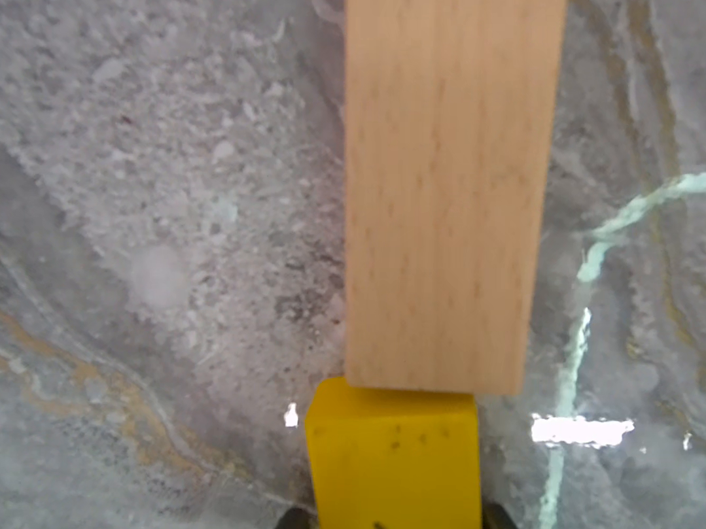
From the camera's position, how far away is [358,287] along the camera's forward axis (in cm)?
6.8

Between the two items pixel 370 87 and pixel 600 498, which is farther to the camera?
pixel 600 498

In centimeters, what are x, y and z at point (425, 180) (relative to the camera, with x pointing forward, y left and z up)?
(6.3, -1.1, 1.1)

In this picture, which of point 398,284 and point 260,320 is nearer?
point 398,284

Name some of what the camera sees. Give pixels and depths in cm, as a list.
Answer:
- yellow block (398, 502): 7.7 cm
- tan wood block (444, 129): 6.1 cm

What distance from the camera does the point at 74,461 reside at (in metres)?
0.103

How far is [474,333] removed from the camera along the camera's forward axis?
68 mm

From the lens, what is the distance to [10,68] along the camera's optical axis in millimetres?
83

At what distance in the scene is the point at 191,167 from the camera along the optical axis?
0.083 meters

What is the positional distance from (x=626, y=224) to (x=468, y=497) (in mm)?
54

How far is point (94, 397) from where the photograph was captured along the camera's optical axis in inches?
3.86

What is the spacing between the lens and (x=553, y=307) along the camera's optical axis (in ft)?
0.261

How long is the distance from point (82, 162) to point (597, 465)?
0.115 metres

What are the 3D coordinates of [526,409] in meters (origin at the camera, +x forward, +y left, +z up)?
(0.085, -0.035, -0.027)

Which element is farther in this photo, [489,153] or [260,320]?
[260,320]

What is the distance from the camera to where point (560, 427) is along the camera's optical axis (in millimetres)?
85

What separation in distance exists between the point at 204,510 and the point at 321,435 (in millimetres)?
45
